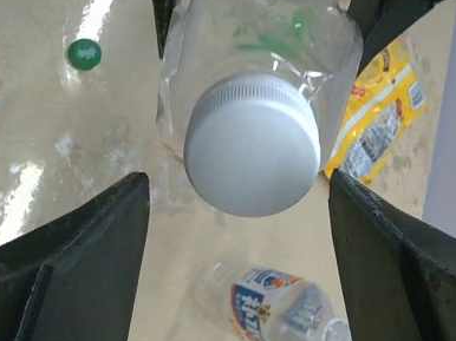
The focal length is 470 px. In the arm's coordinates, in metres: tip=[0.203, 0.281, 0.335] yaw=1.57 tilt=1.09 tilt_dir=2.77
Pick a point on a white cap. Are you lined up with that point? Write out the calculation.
White cap: pixel (252, 136)
Spot straight below the gripper: (237, 182)
Gap right in the picture: about -0.011 m (measured parallel to the ground, though from here the point appears right of the landing spot)
Gap up in the picture: about 0.013 m
Picture right, in the arm's axes = (cos(yaw), sin(yaw)) = (cos(1.57), sin(1.57)) = (0.001, 1.000)
Picture up, in the arm's axes = (-sin(yaw), cos(yaw)) = (-1.000, 0.001)
Move = gap right * picture right + gap up * picture up = -0.011 * (0.001, 1.000) + 0.013 * (-1.000, 0.001) = (-0.013, -0.011) m
New position = tip + move = (0.203, 0.281) + (-0.013, -0.011) = (0.190, 0.270) m
Length of the move = sqrt((-0.013)^2 + (-0.011)^2) = 0.017 m
Lined up (within 0.02 m)? 0.017 < 0.02, so yes
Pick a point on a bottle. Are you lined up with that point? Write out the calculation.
Bottle: pixel (262, 48)
Spot straight below the gripper: (237, 182)
Gap right in the picture: about 0.013 m
Gap up in the picture: about 0.047 m
Picture right, in the arm's axes = (cos(yaw), sin(yaw)) = (cos(1.57), sin(1.57)) = (0.001, 1.000)
Picture up, in the arm's axes = (-sin(yaw), cos(yaw)) = (-1.000, 0.001)
Move = gap right * picture right + gap up * picture up = 0.013 * (0.001, 1.000) + 0.047 * (-1.000, 0.001) = (-0.047, 0.013) m
New position = tip + move = (0.203, 0.281) + (-0.047, 0.013) = (0.156, 0.294) m
Length of the move = sqrt((-0.047)^2 + 0.013^2) = 0.049 m
Lined up (within 0.02 m)? 0.049 >= 0.02, so no
